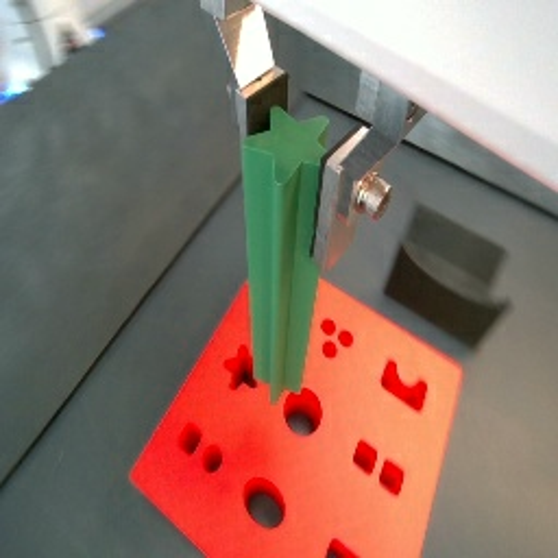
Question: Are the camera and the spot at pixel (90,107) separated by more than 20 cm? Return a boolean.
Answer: true

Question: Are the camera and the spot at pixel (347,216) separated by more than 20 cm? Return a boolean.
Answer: false

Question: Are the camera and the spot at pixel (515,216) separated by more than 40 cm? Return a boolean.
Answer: true

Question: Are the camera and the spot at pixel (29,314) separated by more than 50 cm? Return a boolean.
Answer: false

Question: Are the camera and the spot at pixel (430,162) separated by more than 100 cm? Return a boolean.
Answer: false

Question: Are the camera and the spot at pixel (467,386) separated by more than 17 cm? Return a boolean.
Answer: true

